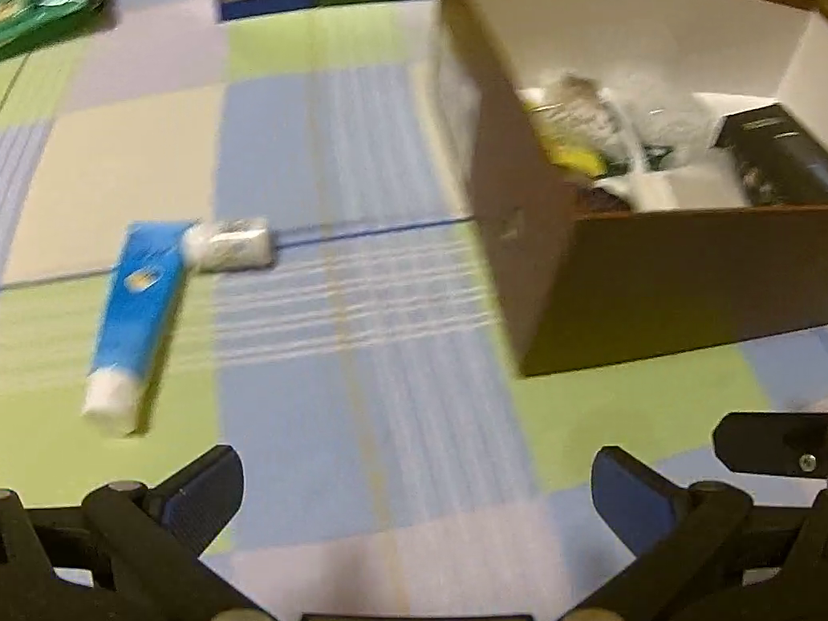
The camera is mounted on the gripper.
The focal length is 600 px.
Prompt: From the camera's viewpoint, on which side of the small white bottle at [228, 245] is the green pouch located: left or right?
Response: left

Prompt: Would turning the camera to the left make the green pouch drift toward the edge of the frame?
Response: no

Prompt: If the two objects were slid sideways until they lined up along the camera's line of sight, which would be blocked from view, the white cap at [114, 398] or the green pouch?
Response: the green pouch

